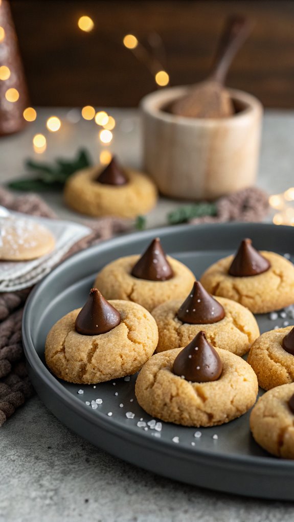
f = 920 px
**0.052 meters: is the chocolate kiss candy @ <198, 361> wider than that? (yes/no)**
no

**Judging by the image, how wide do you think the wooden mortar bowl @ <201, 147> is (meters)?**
around 0.081 meters

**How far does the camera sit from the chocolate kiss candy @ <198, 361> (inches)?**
around 17.4 inches

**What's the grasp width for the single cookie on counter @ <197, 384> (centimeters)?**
around 5.9 centimeters

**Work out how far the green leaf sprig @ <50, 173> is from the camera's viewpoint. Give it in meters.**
around 0.681 meters

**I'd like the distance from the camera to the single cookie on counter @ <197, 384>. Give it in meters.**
around 0.441 meters

